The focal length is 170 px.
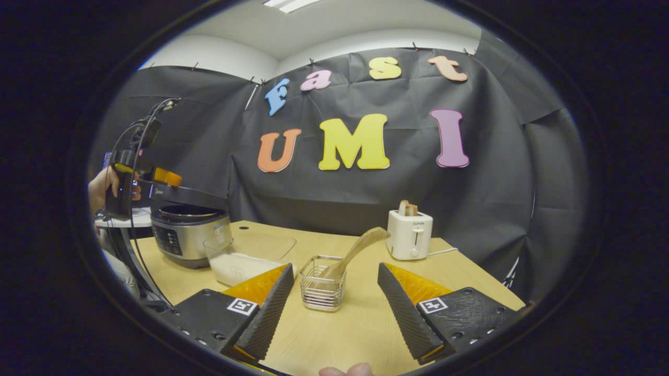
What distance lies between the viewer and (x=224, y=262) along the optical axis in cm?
26.8

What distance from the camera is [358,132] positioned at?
73.6cm

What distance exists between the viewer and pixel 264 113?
107.5 centimetres

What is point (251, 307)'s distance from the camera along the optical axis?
0.222ft

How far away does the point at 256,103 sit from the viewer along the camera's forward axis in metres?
1.120

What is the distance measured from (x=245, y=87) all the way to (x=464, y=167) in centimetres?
183.1

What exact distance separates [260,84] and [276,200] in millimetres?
1357

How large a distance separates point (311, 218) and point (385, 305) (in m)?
0.648

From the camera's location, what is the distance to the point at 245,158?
1096mm

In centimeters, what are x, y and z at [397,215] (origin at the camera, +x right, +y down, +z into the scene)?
(22.4, 4.5, 55.6)

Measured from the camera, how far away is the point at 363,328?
213 mm

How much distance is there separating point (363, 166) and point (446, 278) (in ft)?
1.934

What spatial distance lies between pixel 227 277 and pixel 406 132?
0.822 metres

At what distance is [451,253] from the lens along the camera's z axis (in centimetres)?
50.8

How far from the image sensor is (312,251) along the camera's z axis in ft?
1.963

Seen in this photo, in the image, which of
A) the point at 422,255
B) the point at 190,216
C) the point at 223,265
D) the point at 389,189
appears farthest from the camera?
the point at 389,189

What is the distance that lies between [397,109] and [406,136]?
171mm

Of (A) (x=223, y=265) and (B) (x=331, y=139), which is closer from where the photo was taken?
(A) (x=223, y=265)

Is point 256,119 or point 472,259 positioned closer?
point 472,259

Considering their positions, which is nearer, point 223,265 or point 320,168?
point 223,265

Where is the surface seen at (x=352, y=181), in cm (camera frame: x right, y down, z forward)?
(9.4, -11.4, 76.2)

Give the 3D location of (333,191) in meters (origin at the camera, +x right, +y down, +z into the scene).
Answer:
(0.008, -0.063, 0.803)

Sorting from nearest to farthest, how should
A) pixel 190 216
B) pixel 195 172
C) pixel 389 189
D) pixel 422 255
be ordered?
pixel 190 216, pixel 422 255, pixel 389 189, pixel 195 172
